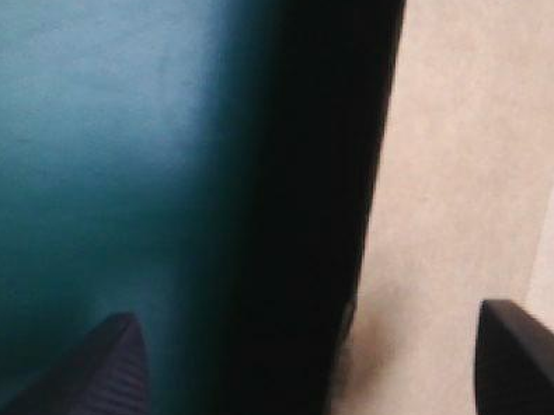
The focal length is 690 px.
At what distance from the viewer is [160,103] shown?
0.449 ft

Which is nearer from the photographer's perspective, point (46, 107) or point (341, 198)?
point (46, 107)

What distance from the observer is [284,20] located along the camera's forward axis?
0.146m

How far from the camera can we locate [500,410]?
0.350 feet

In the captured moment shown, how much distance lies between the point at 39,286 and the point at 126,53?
0.047 metres

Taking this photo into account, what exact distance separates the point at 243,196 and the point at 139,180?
24mm

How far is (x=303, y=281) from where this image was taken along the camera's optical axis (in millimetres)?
164

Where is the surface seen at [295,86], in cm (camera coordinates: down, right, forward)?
(-2.7, 0.4, 15.1)

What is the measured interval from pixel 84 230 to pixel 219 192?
0.029 metres

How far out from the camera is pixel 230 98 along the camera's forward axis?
0.144 m

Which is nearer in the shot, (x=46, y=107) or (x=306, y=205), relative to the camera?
(x=46, y=107)

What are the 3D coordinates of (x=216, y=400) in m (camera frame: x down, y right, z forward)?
(0.044, -0.014, 0.160)

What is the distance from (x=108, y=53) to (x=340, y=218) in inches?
2.59

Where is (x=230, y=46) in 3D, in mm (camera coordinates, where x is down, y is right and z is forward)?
(-33, -9, 141)

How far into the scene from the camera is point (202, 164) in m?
0.145

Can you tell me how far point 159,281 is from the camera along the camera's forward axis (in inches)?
5.75

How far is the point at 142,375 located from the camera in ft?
0.382

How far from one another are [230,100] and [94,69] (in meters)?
0.029

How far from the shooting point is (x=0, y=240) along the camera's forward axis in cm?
12.8

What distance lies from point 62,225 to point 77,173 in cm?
1.1
